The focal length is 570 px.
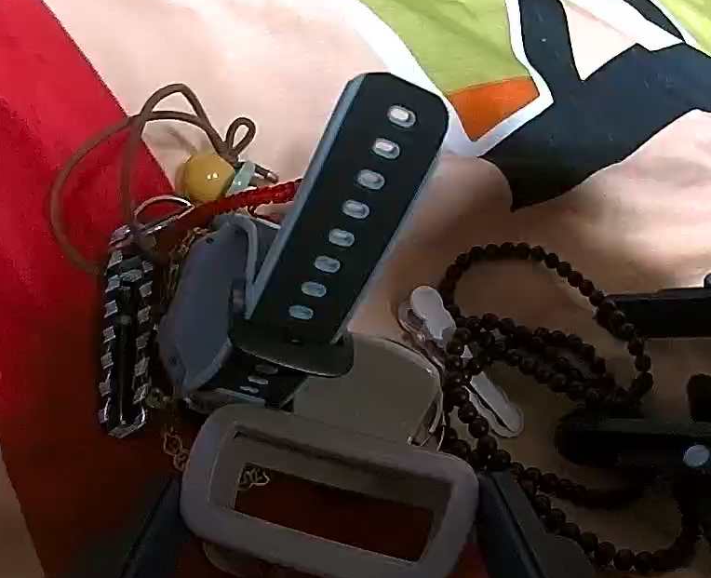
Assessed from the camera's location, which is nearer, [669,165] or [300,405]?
[300,405]

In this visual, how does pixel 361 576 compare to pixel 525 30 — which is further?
pixel 525 30

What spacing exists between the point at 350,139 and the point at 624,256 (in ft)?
0.570

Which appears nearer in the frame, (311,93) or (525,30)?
(311,93)

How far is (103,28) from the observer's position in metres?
0.172

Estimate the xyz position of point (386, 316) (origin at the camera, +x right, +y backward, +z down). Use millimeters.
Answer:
(10, -181, 9)

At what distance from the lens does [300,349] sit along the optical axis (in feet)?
0.345

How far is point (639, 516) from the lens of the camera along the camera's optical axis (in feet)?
0.480

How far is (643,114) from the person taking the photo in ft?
0.895

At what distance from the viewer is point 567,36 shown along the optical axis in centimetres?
26.4

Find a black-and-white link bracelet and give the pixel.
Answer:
(123, 341)

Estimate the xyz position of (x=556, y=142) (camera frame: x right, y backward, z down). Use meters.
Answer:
(0.088, -0.234, -0.065)

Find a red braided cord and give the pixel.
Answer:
(248,198)

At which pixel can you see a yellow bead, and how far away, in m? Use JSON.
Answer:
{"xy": [208, 173], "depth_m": 0.172}

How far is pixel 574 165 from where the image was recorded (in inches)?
9.16

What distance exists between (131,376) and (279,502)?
0.051 m

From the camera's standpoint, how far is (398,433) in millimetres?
128

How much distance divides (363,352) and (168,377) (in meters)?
0.051

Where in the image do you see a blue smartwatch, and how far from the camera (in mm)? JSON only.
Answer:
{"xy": [343, 231], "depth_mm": 96}

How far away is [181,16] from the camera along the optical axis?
0.188m

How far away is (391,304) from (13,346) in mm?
114
